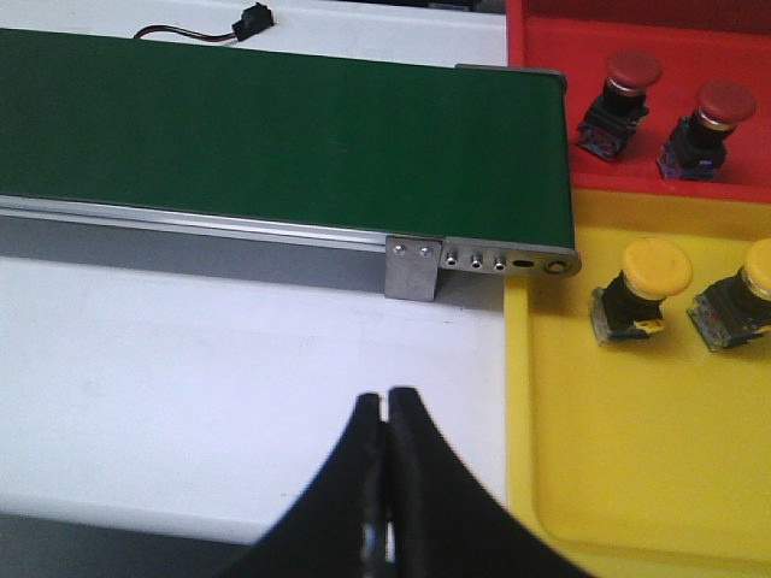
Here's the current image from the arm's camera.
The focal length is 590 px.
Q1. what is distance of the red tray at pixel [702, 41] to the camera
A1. 54.2 centimeters or so.

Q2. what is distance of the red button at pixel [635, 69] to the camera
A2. 40.8 centimeters or so.

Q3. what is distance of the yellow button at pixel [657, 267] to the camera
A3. 32.3 centimeters or so.

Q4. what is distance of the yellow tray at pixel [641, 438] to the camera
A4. 34.7 centimeters or so.

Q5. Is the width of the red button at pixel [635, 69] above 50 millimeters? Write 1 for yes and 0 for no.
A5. 0

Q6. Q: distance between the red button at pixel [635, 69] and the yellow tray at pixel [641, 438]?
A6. Around 24.4 centimeters, point to point.

